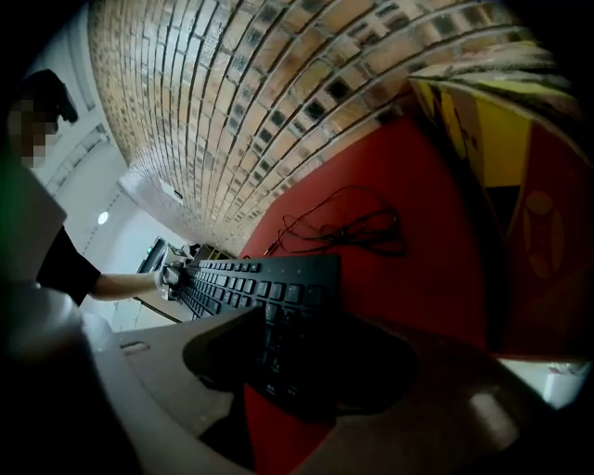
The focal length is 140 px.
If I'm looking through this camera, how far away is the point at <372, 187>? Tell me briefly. The point at <372, 187> sits about 16.8 cm away.
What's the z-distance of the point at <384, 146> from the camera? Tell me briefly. Roughly 20.0 cm.
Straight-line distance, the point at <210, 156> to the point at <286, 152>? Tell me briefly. Roughly 41.2 cm.
